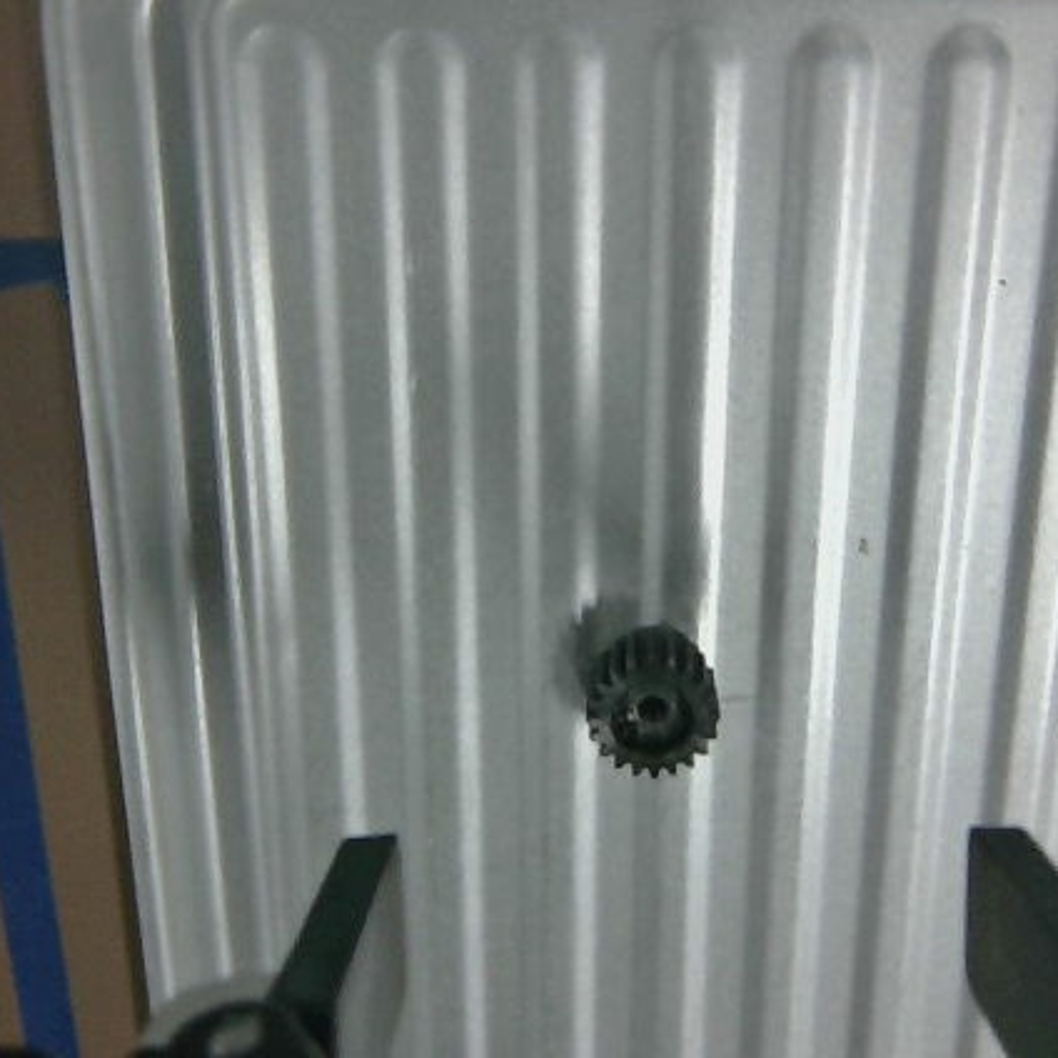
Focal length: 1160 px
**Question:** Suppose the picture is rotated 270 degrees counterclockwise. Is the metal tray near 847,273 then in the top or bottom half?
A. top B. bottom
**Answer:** B. bottom

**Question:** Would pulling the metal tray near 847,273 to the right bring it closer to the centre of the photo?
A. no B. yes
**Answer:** A. no

